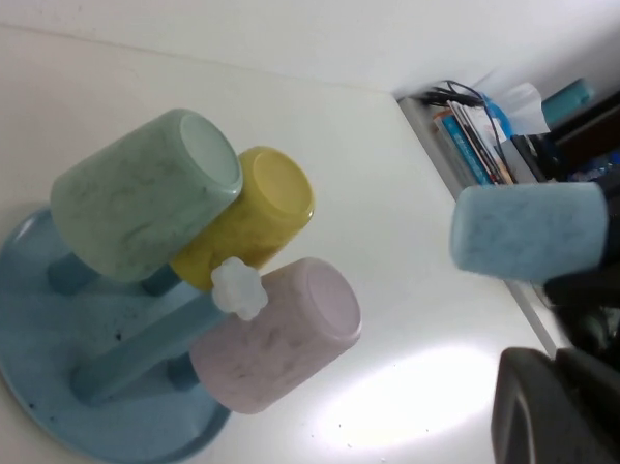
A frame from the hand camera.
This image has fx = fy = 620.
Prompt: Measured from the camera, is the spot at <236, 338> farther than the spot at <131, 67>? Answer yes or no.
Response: no

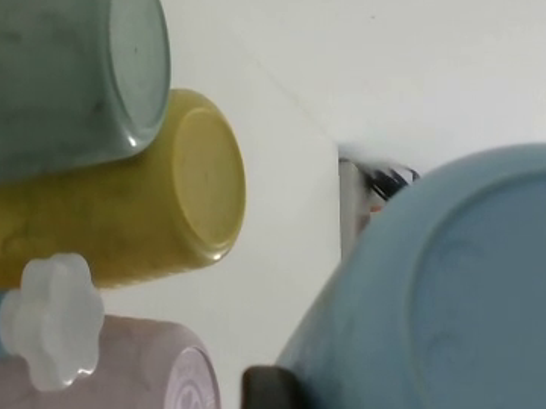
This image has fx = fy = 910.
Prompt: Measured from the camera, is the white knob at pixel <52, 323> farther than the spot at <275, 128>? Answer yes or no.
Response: no

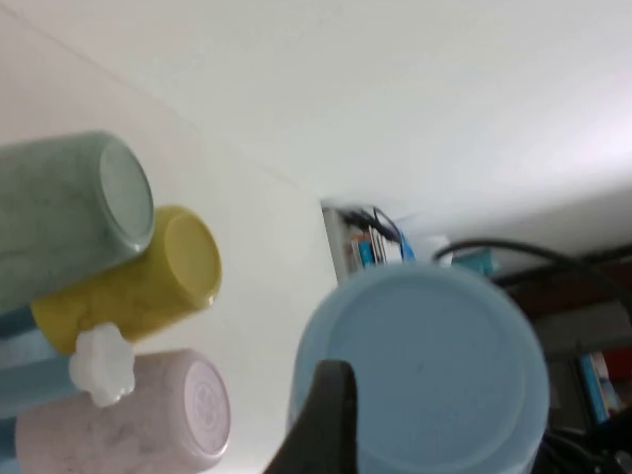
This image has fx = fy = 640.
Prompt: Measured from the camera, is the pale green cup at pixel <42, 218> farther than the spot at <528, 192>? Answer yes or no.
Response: no

